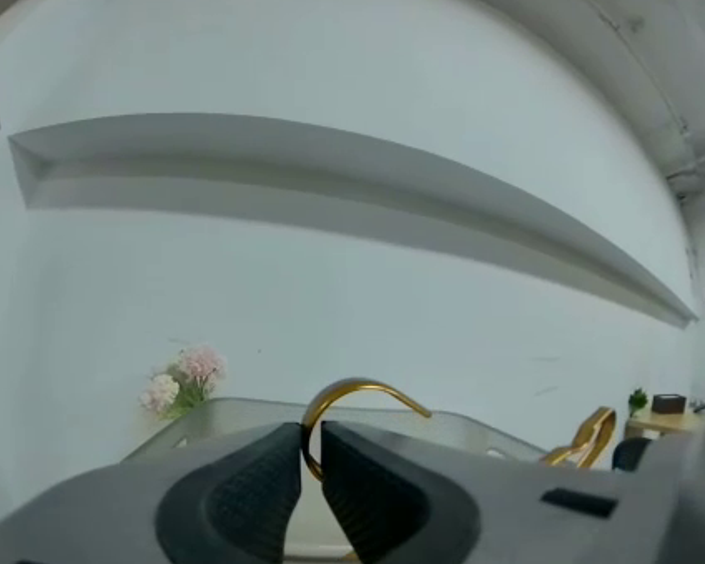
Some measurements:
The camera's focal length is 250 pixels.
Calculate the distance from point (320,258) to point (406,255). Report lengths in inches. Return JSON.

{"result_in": 8.5}

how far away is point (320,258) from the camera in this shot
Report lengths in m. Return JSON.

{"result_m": 0.554}

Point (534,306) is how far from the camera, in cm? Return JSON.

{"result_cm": 73.2}

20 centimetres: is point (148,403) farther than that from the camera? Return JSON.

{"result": true}

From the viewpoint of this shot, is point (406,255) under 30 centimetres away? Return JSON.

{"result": false}

